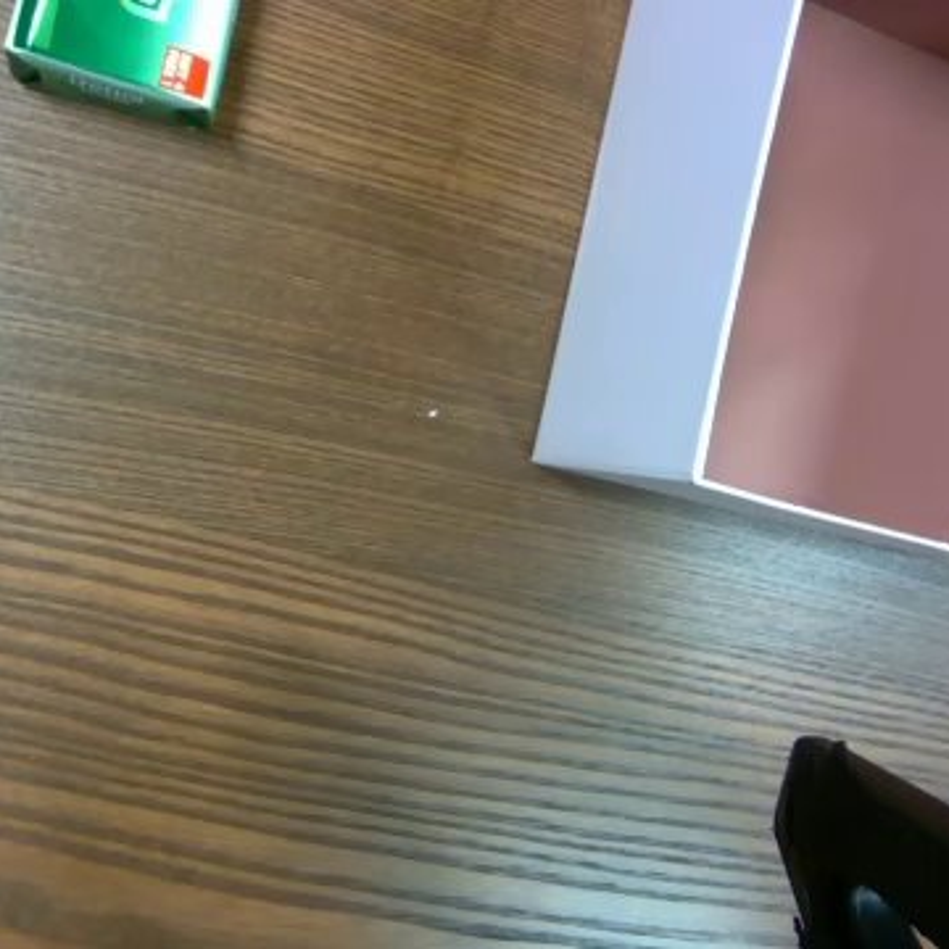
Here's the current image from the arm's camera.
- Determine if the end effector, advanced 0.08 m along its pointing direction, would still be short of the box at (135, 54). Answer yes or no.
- yes
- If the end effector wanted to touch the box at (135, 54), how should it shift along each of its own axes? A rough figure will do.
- 0.06 m to the left, then 0.07 m up, then 0.19 m forward
